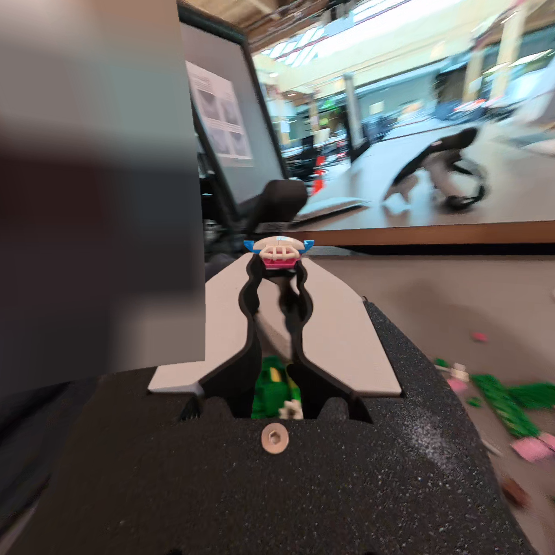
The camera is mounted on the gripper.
Q1. Which is closer to where the photo was taken from, the surface at (189, 15) or the surface at (388, 38)?
A1. surface at (189, 15)

Q2. Which is closer to where the photo was taken from, the surface at (331, 42) or the surface at (194, 397)?
A2. surface at (194, 397)

Q3. Which is closer to where the photo was taken from, the surface at (336, 263) or the surface at (262, 195)?
A3. surface at (262, 195)

